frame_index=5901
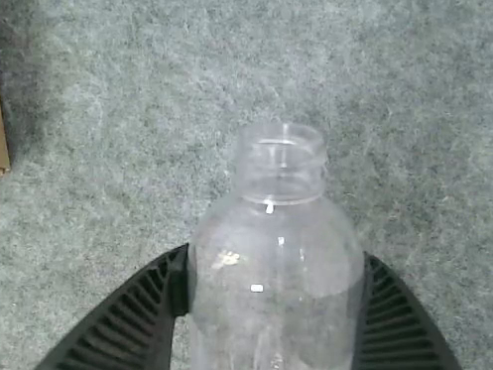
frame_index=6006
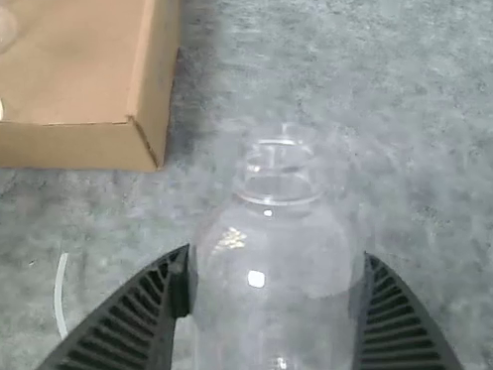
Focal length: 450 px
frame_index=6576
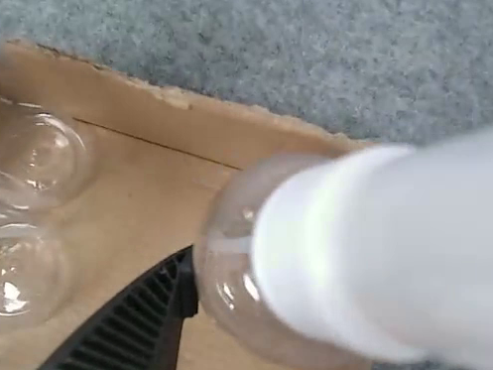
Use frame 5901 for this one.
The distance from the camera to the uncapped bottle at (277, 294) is 0.109 metres.
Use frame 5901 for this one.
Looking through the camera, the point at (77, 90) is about 0.218 metres away.
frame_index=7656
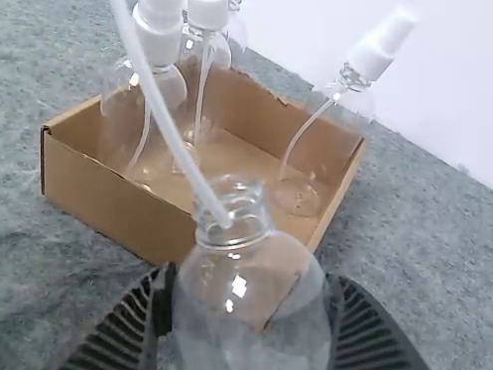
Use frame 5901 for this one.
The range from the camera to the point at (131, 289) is 0.111 metres.
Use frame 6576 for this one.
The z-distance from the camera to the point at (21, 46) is 0.134 metres.
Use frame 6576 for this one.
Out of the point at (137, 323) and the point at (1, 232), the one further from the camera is the point at (1, 232).
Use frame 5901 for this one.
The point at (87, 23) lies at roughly 0.224 metres from the camera.
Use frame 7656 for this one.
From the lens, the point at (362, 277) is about 0.290 metres away.
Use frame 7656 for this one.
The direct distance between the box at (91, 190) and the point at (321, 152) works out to 0.155 metres.
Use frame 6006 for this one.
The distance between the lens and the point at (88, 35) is 0.285 metres.
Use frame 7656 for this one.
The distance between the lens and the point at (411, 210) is 0.361 metres.
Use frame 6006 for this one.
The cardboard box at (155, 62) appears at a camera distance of 0.219 metres.
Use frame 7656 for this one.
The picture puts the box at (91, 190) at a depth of 0.238 metres.
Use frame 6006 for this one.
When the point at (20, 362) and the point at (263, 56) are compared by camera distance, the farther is the point at (263, 56).
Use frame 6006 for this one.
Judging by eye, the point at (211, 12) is 0.289 metres from the camera.
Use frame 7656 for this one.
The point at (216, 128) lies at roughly 0.364 metres from the camera.
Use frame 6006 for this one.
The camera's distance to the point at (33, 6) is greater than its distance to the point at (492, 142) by 0.049 metres.
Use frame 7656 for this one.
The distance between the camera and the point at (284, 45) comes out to 0.481 metres.
